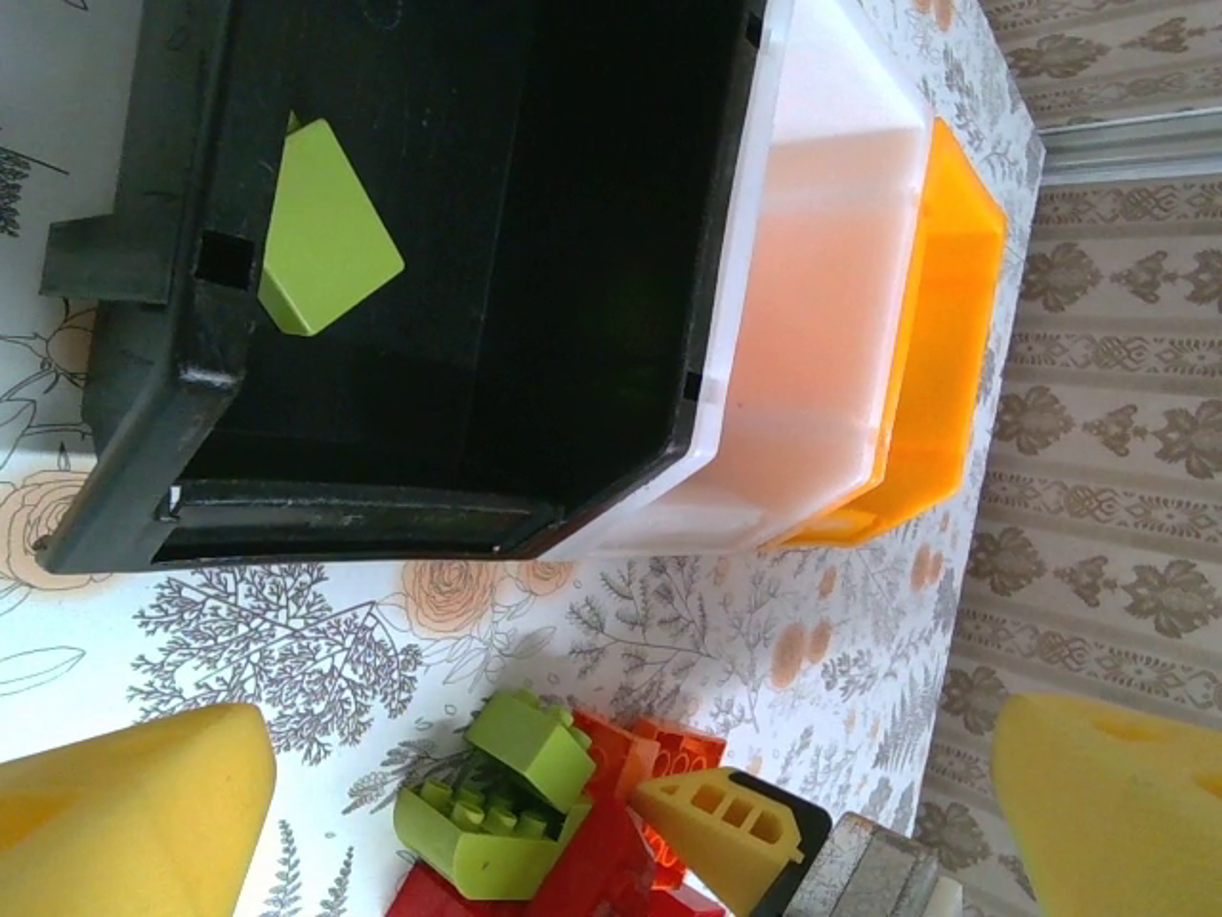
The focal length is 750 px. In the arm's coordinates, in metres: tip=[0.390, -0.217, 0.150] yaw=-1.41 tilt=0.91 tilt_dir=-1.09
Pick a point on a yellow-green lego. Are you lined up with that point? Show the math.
Yellow-green lego: pixel (325, 230)
Where the gripper would land if lowered vertically: (270, 570)
Gap right in the picture ≈ 0.027 m
Gap up in the picture ≈ 0.071 m
Picture right, in the arm's axes = (cos(yaw), sin(yaw)) = (cos(-1.41), sin(-1.41)) = (0.160, -0.987)
Picture up, in the arm's axes = (-sin(yaw), cos(yaw)) = (0.987, 0.160)
Move = gap right × picture right + gap up × picture up = 0.027 × (0.160, -0.987) + 0.071 × (0.987, 0.160) = (0.074, -0.015) m
Target = tip + move = (0.390, -0.217) + (0.074, -0.015) = (0.464, -0.232) m
Distance to move = √(0.074² + (-0.015)²) = 0.076 m
Lined up (within 0.02 m)? 0.076 ≥ 0.02, so no
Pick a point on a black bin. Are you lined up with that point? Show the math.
Black bin: pixel (134, 478)
Where the gripper would land if lowered vertically: (270, 570)
Gap right in the picture ≈ -0.029 m
Gap up in the picture ≈ 0.028 m
Picture right, in the arm's axes = (cos(yaw), sin(yaw)) = (cos(-1.41), sin(-1.41)) = (0.160, -0.987)
Picture up, in the arm's axes = (-sin(yaw), cos(yaw)) = (0.987, 0.160)
Move = gap right × picture right + gap up × picture up = -0.029 × (0.160, -0.987) + 0.028 × (0.987, 0.160) = (0.023, 0.033) m
Target = tip + move = (0.390, -0.217) + (0.023, 0.033) = (0.413, -0.184) m
Distance to move = √(0.023² + 0.033²) = 0.040 m
Lined up (within 0.02 m)? 0.040 ≥ 0.02, so no
